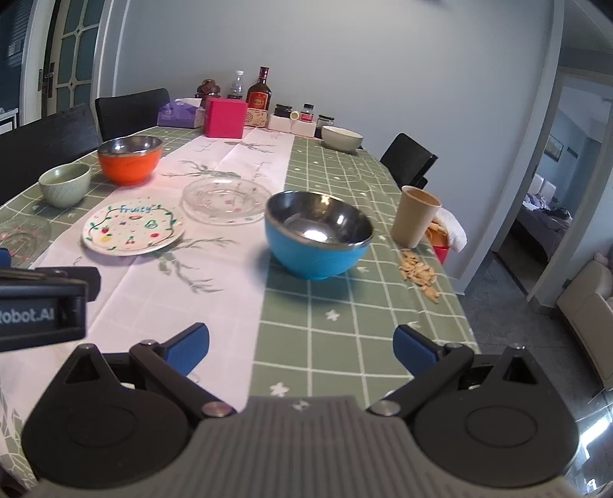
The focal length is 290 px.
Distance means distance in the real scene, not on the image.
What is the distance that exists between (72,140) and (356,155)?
0.915 metres

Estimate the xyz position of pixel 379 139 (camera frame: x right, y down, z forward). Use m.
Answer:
(0.337, -0.519, 1.159)

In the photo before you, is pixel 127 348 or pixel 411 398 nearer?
pixel 411 398

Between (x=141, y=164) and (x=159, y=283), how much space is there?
0.267 m

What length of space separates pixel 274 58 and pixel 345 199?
837mm

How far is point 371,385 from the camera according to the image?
23.1cm

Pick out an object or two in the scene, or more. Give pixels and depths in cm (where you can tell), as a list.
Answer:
- blue steel-lined bowl (318, 234)
- clear glass plate (226, 200)
- pale green bowl (65, 184): 30.5 cm
- tan cup (418, 215): 43.3 cm
- orange steel-lined bowl (129, 158): 39.2 cm

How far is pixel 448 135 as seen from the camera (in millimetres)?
1120

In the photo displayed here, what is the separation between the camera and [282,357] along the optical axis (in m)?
0.240

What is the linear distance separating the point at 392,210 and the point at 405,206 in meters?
0.150

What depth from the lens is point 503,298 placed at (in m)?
1.860

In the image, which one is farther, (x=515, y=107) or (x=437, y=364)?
(x=515, y=107)

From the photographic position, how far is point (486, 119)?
41.35 inches

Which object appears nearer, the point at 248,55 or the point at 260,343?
the point at 260,343

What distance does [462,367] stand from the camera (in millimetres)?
72

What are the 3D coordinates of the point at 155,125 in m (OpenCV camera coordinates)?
(-0.546, -0.492, 0.884)

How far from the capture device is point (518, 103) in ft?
3.173

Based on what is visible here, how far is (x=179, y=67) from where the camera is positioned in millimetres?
982
